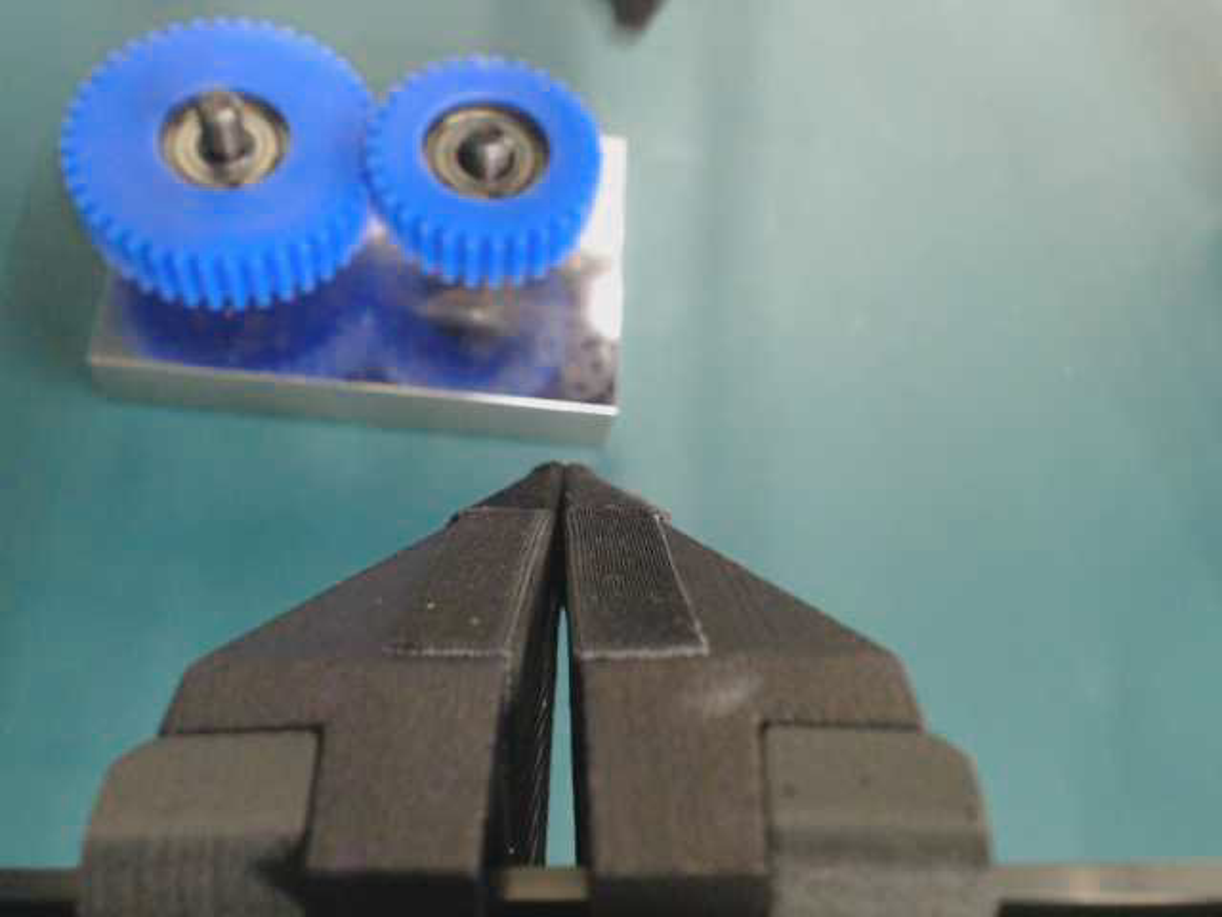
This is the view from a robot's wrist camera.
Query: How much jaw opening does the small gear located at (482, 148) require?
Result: 6.1 cm
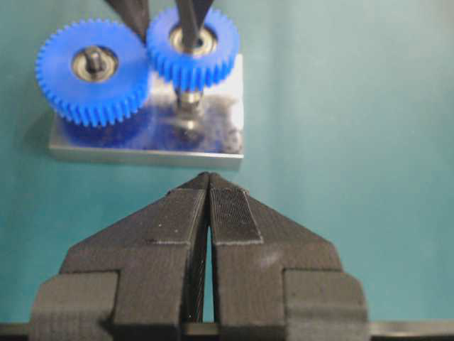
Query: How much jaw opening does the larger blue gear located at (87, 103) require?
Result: 8.1 cm
